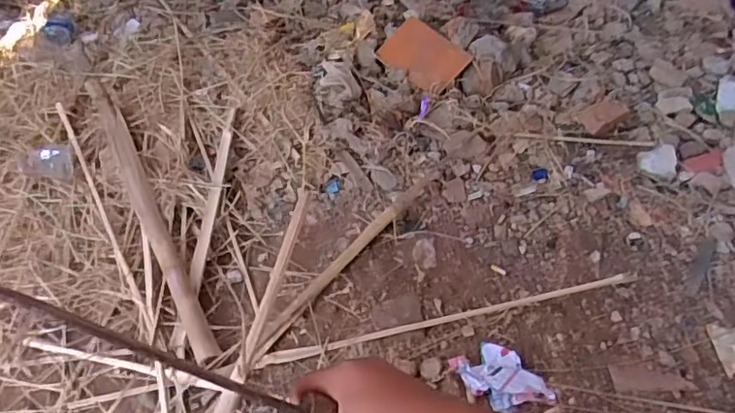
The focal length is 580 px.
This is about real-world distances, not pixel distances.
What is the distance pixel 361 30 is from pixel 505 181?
537 millimetres

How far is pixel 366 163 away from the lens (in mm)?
1125

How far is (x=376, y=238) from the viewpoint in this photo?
1.02m

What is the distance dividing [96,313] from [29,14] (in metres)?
1.07

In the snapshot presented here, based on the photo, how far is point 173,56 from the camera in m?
1.34

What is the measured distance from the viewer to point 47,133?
3.938ft

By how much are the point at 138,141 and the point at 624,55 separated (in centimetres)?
104.9

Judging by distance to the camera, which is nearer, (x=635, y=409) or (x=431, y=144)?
(x=635, y=409)

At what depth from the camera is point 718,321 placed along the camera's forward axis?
0.86 metres

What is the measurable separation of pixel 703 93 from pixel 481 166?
1.740 ft

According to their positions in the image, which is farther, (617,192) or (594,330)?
(617,192)

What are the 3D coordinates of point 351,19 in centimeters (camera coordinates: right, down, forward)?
(-4.0, -46.0, 143.0)

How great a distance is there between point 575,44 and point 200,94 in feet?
2.79

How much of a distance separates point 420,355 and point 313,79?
0.64 meters

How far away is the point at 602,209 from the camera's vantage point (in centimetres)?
103.1

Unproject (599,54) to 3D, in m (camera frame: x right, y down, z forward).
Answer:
(0.512, -0.335, 1.283)

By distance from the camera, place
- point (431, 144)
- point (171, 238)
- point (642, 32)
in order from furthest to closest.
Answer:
point (642, 32), point (431, 144), point (171, 238)

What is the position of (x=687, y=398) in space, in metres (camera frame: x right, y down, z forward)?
(0.434, 0.261, 0.792)

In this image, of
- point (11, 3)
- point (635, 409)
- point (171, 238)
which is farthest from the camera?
point (11, 3)

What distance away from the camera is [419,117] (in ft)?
3.87

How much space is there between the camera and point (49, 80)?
1.32 m

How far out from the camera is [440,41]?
1268 millimetres

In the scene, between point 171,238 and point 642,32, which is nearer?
point 171,238
